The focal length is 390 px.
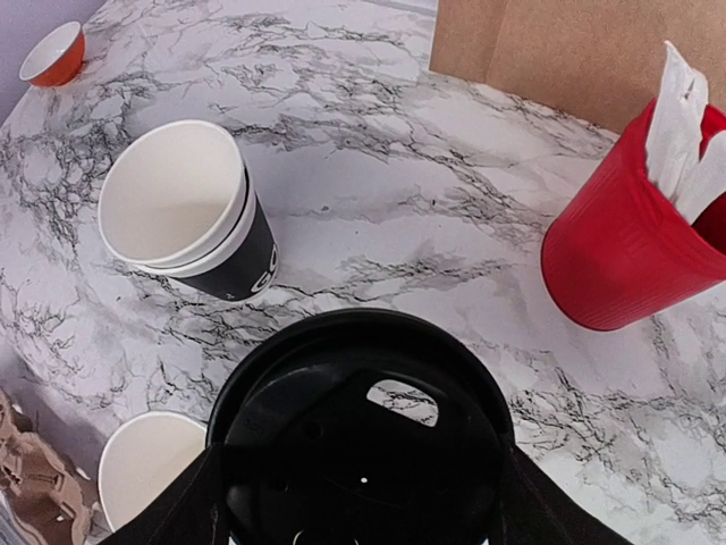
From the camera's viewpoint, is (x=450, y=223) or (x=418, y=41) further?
(x=418, y=41)

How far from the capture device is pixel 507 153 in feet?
1.040

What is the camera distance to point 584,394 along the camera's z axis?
0.247 meters

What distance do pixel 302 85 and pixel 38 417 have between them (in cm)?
42.3

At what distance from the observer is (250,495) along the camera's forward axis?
85mm

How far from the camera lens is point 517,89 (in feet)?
1.079

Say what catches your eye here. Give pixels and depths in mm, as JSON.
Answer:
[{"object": "black lid", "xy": [361, 443], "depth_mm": 86}]

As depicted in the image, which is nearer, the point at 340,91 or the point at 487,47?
the point at 487,47

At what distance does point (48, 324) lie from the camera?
0.992ft

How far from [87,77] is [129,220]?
16.35 inches

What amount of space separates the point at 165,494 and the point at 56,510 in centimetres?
33.0

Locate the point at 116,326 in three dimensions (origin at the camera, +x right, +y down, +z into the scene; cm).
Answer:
(-20.7, 5.0, 29.6)

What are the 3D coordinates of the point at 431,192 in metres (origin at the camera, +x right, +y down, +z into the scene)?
(0.063, -0.062, 0.310)

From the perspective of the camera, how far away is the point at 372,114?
341 millimetres

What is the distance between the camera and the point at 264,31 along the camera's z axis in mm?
400

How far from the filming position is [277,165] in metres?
0.331

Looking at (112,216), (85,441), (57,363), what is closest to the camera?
(112,216)

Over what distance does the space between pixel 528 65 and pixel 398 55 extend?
137 millimetres
